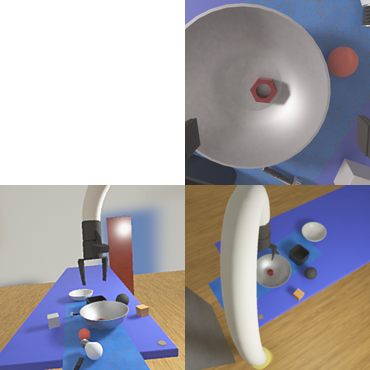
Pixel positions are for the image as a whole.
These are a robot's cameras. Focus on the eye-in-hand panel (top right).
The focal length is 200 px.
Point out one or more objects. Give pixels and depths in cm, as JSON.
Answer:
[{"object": "nut", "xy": [260, 96], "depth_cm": 28.5}, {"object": "bolt", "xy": [281, 177], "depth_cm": 31.5}, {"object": "ball", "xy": [342, 61], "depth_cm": 24.9}, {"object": "cube", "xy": [355, 174], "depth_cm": 28.2}, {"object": "bowl", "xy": [226, 75], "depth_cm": 29.2}]

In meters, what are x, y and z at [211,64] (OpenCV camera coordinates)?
(-0.089, -0.038, 0.279)

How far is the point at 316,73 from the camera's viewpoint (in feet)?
0.814

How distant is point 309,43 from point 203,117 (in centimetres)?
17.0

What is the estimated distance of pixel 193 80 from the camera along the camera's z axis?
0.271m

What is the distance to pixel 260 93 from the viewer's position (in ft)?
0.973

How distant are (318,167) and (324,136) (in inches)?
2.19

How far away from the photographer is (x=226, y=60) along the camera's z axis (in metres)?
0.285

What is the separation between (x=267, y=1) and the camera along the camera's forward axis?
0.892 ft

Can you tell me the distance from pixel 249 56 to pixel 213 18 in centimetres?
7.1

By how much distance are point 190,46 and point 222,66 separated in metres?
0.051

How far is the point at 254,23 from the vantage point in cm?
24.5

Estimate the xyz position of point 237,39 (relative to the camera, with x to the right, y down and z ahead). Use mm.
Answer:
(-52, -69, 269)

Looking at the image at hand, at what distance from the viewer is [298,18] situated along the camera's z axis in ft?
0.905

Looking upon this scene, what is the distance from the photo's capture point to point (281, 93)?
0.295m
